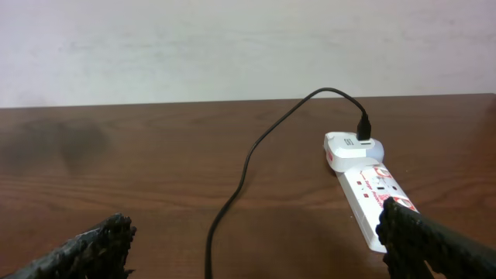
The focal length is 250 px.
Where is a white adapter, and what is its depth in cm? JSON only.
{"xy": [355, 156], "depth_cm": 32.4}
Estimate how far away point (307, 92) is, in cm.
61.1
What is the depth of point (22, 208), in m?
0.338
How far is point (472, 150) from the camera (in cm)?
40.7
